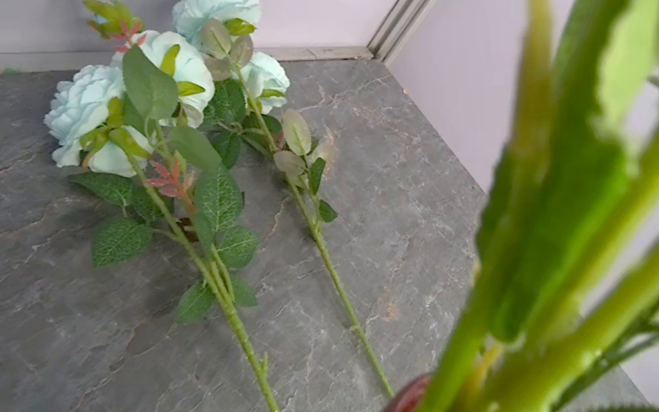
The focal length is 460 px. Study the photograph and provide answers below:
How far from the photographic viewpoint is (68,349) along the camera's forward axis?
286 mm

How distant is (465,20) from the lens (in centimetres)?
65.4

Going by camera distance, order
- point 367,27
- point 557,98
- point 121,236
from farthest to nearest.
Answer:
point 367,27 → point 121,236 → point 557,98

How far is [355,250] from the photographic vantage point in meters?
0.461

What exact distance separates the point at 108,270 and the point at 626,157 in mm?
326

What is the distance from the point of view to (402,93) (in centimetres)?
72.0

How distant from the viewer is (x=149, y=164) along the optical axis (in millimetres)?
344

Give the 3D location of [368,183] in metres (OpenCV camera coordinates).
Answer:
(0.048, -0.024, 0.535)

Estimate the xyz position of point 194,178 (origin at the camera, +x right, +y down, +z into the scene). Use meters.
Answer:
(-0.096, -0.019, 0.350)

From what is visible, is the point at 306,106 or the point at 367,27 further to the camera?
the point at 367,27

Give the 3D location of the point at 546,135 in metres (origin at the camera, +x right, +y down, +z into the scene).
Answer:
(0.031, -0.009, 0.063)

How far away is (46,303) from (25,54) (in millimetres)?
202

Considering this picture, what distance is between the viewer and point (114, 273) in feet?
1.069

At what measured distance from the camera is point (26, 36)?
0.421 metres

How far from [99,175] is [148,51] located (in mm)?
99

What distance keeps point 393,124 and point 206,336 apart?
1.337 feet

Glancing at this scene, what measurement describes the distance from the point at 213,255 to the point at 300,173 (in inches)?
5.54

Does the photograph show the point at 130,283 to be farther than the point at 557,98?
Yes

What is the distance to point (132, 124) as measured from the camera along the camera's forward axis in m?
0.331

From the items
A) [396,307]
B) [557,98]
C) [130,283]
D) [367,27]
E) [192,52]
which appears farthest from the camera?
[367,27]

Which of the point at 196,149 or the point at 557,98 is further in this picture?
the point at 196,149

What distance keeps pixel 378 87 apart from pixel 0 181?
0.483 m

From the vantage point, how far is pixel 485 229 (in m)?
0.076
